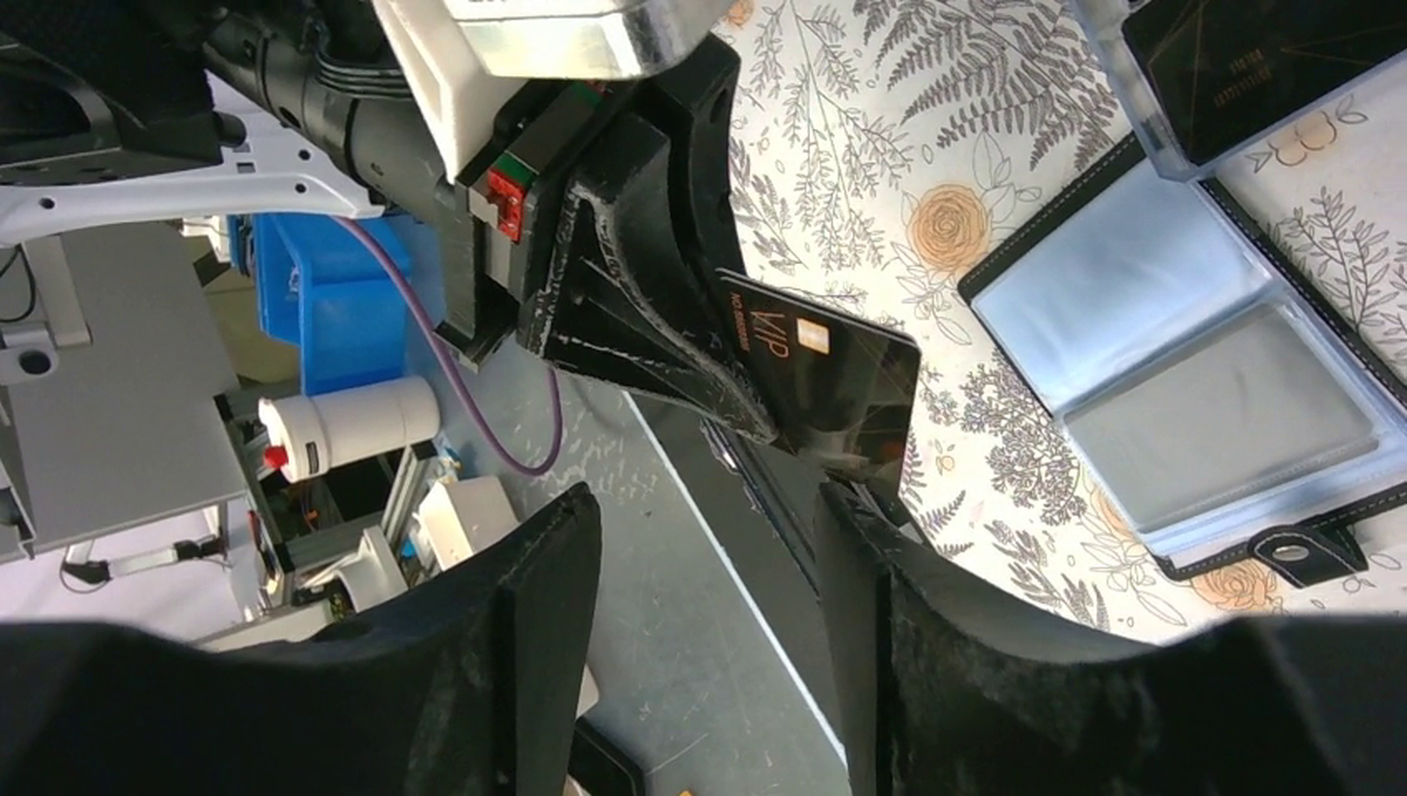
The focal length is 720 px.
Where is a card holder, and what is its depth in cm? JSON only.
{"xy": [1223, 398], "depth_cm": 26.3}
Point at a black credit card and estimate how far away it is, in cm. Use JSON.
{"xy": [1243, 58], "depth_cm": 21.4}
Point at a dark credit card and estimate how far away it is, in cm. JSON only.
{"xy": [833, 365], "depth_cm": 19.0}
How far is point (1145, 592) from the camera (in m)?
0.31
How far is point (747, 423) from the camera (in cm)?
22.7
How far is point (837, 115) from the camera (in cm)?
36.3
